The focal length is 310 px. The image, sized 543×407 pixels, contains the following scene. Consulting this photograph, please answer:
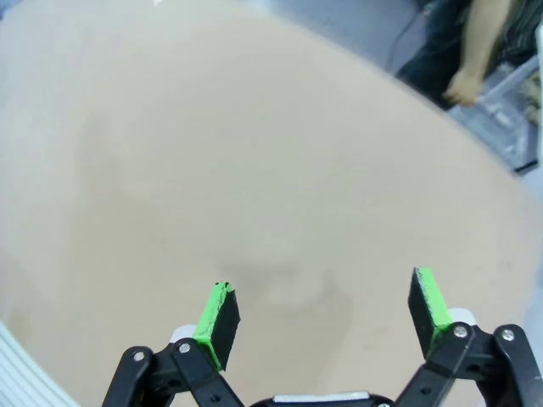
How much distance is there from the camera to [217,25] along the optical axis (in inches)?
18.47

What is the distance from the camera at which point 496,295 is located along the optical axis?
0.369 m

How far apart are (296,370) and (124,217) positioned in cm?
27.4

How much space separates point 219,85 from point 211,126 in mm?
75

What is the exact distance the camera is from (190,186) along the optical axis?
14.74 inches

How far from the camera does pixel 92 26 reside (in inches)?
17.78

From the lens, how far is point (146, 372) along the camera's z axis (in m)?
0.080

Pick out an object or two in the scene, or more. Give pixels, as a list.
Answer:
- container (509, 119)

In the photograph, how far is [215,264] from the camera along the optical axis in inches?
13.75

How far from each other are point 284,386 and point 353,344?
0.309 feet

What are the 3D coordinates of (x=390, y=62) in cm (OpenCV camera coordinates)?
(80.1, -97.5, 173.2)

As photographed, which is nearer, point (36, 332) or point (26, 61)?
point (36, 332)

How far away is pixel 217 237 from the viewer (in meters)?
0.359

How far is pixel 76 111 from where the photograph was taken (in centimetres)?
39.5

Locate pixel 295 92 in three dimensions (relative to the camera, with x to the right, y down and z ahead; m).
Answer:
(0.043, -0.177, 0.431)

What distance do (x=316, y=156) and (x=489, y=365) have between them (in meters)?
0.352
